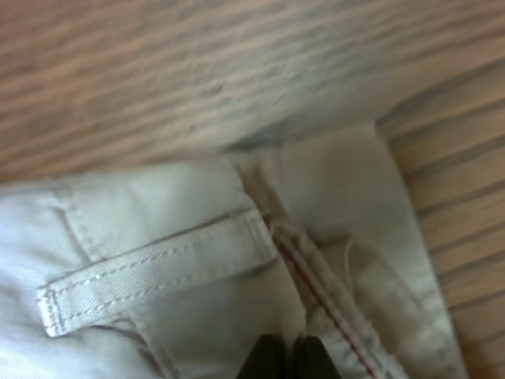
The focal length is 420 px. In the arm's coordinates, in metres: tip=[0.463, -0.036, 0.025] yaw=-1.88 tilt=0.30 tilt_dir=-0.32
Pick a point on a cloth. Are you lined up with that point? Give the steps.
Cloth: pixel (86, 291)
Going straight down, the gripper lands at: (286, 319)
Gap right in the picture ~ -0.057 m
Gap up in the picture ~ 0.006 m
Picture right, in the arm's axes = (cos(yaw), sin(yaw)) = (cos(-1.88), sin(-1.88)) = (-0.304, -0.953)
Picture up, in the arm's axes = (-sin(yaw), cos(yaw)) = (0.953, -0.304)
Move = gap right * picture right + gap up * picture up = -0.057 * (-0.304, -0.953) + 0.006 * (0.953, -0.304) = (0.023, 0.052) m
New position = tip + move = (0.463, -0.036) + (0.023, 0.052) = (0.486, 0.016) m
Distance to move = sqrt(0.023**2 + 0.052**2) = 0.057 m
Lined up (within 0.02 m)? 0.057 >= 0.02, so no
